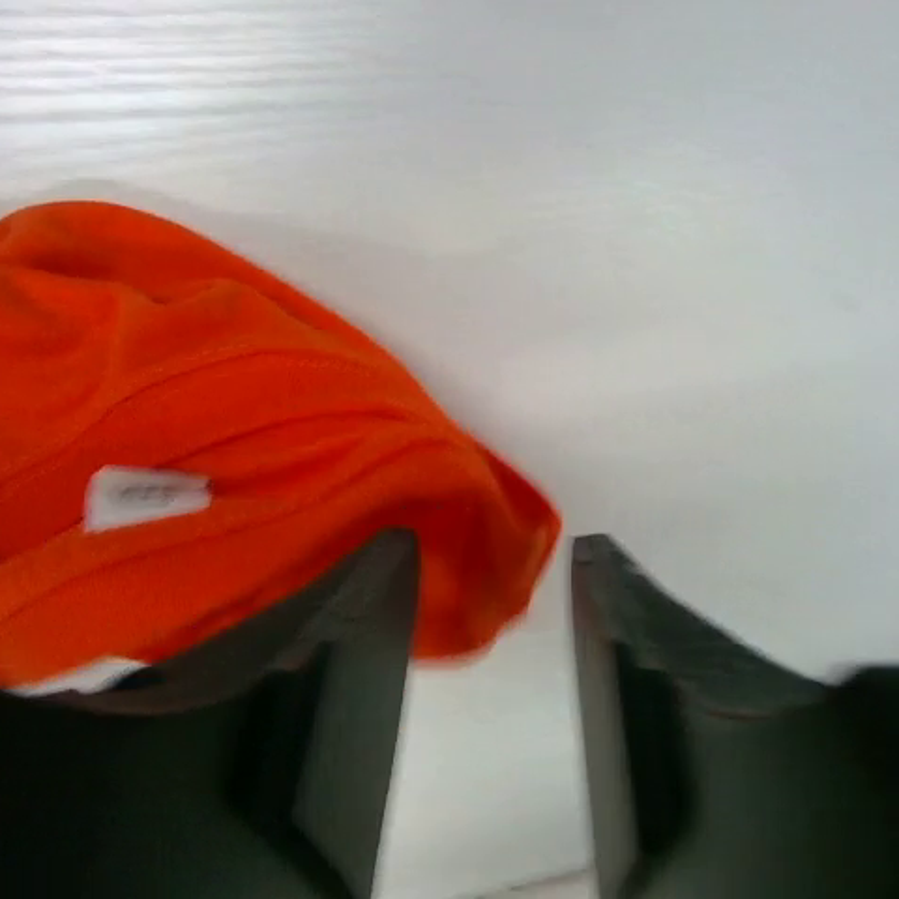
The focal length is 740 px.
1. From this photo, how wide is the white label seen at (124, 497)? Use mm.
15
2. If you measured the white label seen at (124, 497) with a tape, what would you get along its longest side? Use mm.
35
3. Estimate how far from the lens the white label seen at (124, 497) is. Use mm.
215
